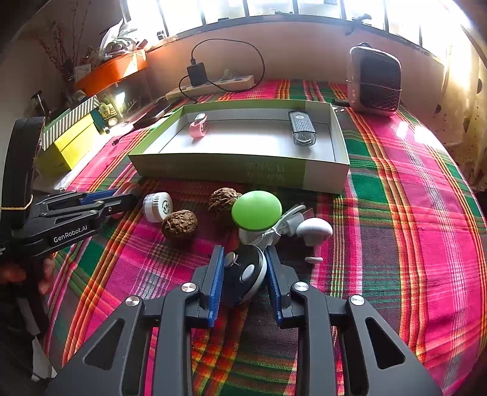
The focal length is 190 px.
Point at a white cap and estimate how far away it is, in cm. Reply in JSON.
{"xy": [157, 207], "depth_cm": 14.9}
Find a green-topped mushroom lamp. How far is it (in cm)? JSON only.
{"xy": [256, 210], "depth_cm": 12.3}
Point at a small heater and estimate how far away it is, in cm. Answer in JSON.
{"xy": [374, 81], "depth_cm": 20.8}
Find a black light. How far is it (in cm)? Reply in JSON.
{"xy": [301, 131], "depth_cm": 19.2}
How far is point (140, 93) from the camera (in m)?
0.50
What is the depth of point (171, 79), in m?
0.52
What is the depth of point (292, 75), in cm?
44.9
